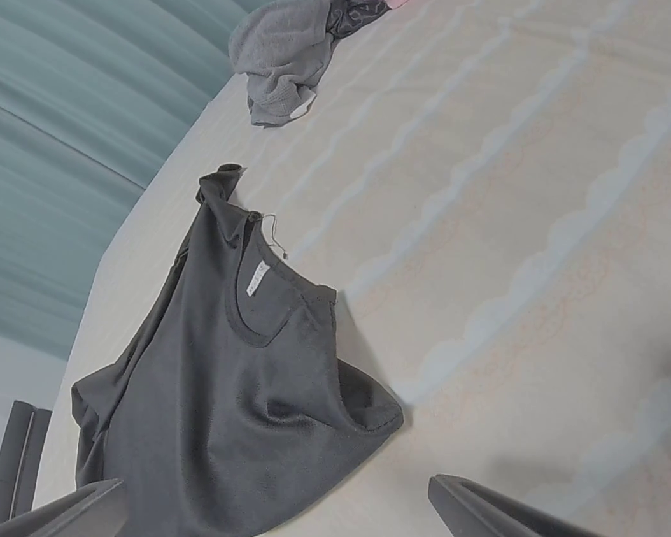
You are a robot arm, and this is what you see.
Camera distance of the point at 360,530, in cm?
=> Looks like 12.5 cm.
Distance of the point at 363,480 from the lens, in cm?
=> Around 13.9 cm.
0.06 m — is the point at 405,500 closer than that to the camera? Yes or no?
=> no
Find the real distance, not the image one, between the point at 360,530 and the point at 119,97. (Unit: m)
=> Roughly 1.753 m.
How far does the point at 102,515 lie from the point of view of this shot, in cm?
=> I'd estimate 5.6 cm.
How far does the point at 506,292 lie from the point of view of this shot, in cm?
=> 14.8 cm.
